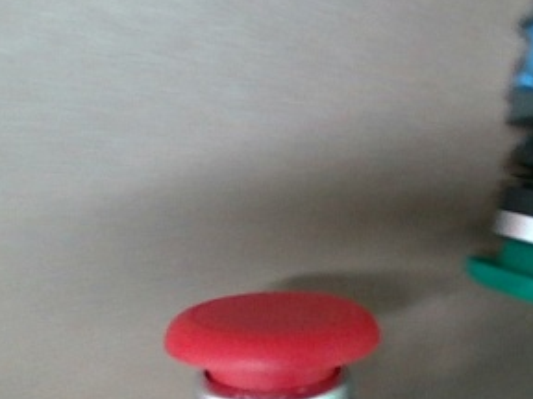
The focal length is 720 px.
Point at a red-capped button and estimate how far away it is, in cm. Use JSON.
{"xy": [272, 366], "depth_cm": 12.0}
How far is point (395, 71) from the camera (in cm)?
17.4
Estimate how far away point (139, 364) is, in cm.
18.7
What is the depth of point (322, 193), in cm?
18.0
